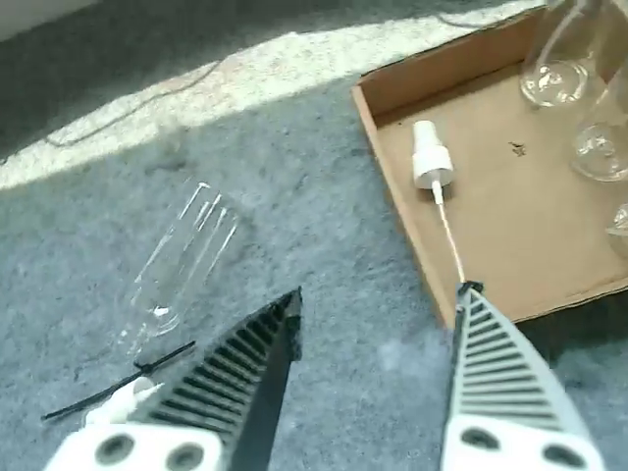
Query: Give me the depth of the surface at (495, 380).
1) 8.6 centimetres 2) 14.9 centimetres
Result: 1) 8.6 centimetres
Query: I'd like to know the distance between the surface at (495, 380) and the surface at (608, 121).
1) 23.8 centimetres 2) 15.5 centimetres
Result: 1) 23.8 centimetres
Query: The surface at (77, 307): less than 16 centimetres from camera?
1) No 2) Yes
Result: 1) No
